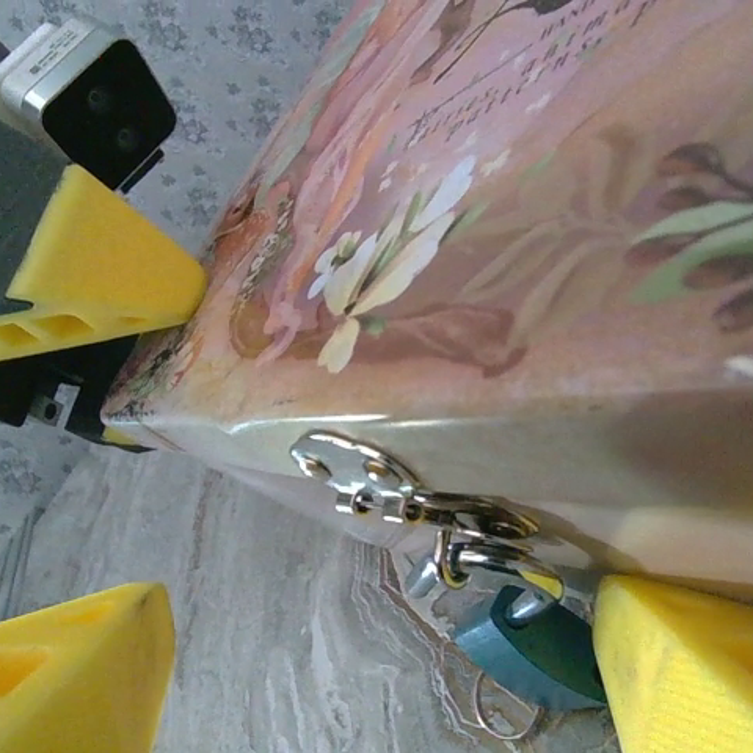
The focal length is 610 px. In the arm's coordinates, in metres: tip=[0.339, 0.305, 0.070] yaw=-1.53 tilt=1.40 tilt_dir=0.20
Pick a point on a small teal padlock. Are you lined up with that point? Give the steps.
Small teal padlock: pixel (540, 643)
Going straight down, the gripper lands at: (504, 672)
Gap right in the image ≈ 0.008 m
Gap up in the image ≈ 0.003 m
Image right, in the arm's axes = (cos(yaw), sin(yaw)) = (cos(-1.53), sin(-1.53)) = (0.041, -0.999)
Image up, in the arm's axes = (-sin(yaw), cos(yaw)) = (0.999, 0.041)
Move = gap right × image right + gap up × image up = 0.008 × (0.041, -0.999) + 0.003 × (0.999, 0.041) = (0.003, -0.008) m
New position = tip + move = (0.339, 0.305) + (0.003, -0.008) = (0.342, 0.297) m
Distance to move = √(0.003² + (-0.008)²) = 0.009 m
Lined up (within 0.02 m)? 0.009 < 0.02, so yes
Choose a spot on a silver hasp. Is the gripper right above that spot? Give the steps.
Silver hasp: pixel (383, 471)
Going straight down, the gripper lands at: (504, 672)
Gap right in the image ≈ 0.021 m (measured in the arm's xy plane; from this camera angle, the point appears left of the landing spot)
Gap up in the image ≈ 0.001 m
Image right, in the arm's axes = (cos(yaw), sin(yaw)) = (cos(-1.53), sin(-1.53)) = (0.041, -0.999)
Image up, in the arm's axes = (-sin(yaw), cos(yaw)) = (0.999, 0.041)
Move = gap right × image right + gap up × image up = 0.021 × (0.041, -0.999) + 0.001 × (0.999, 0.041) = (0.002, -0.021) m
New position = tip + move = (0.339, 0.305) + (0.002, -0.021) = (0.341, 0.284) m
Distance to move = √(0.002² + (-0.021)²) = 0.021 m
Lined up (within 0.02 m)? 0.021 ≥ 0.02, so no
